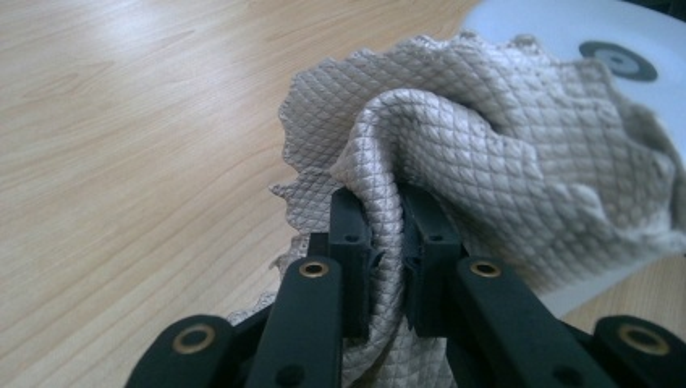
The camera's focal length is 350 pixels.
1. I want to know how far the surface at <262, 269> is from the camera.
Options: 3.9 cm | 17.3 cm | 8.2 cm | 36.8 cm
17.3 cm
2. How much distance separates the camera from the surface at <371, 141>?
Options: 4.6 cm | 9.3 cm | 18.8 cm
9.3 cm
3. Would the surface at <568, 117> be farther from the viewpoint than the surface at <29, 253>?
Options: Yes | No
No
4. Where along the depth axis is the surface at <105, 241>, counting from the camera?
Options: 17.4 cm | 8.0 cm | 3.7 cm | 37.8 cm
17.4 cm
5. checking depth order, the surface at <355, 228> or the surface at <83, 358> nearer the camera?
Options: the surface at <83, 358> | the surface at <355, 228>
the surface at <355, 228>
